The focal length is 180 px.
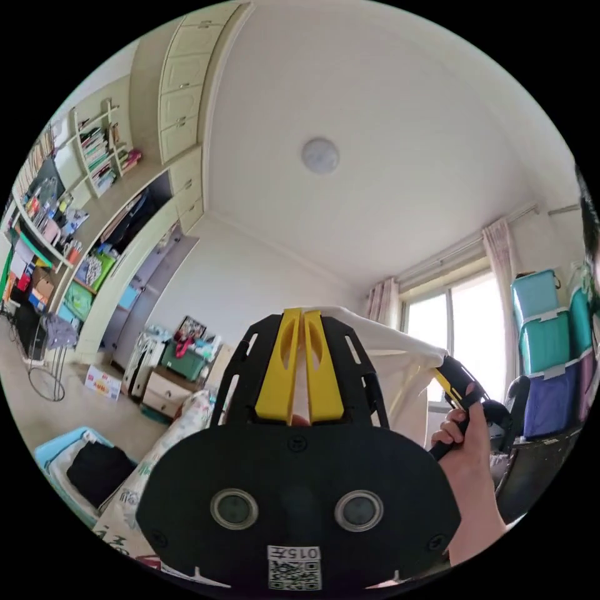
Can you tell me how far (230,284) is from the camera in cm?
254.6

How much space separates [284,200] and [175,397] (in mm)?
2797

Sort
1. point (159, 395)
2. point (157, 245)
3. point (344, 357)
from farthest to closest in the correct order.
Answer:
point (157, 245) → point (159, 395) → point (344, 357)

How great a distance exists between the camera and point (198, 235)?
2.511 metres

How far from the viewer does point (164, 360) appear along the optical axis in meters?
1.626

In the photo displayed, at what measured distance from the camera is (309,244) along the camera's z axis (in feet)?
9.285

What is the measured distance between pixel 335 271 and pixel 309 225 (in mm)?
1029

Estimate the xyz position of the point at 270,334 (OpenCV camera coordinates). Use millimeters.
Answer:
(-19, 16, 98)

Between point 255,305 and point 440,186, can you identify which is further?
point 255,305

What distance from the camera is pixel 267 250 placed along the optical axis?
115.97 inches

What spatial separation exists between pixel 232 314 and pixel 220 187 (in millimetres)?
2004

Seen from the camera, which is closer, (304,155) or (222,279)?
(304,155)

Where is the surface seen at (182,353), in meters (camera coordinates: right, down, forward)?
(-1.401, 0.549, 1.710)

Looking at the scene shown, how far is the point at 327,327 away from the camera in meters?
0.103

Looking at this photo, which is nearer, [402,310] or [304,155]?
[304,155]

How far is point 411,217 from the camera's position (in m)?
1.868

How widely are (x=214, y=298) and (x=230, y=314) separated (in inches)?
13.61

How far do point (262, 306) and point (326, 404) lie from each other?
2.661 metres

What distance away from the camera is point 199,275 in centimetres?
237.3

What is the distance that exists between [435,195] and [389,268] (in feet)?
4.691

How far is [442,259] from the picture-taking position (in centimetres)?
211.1

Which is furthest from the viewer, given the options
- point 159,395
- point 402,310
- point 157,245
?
point 402,310

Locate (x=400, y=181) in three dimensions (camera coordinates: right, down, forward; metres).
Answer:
(1.128, -1.440, 1.545)
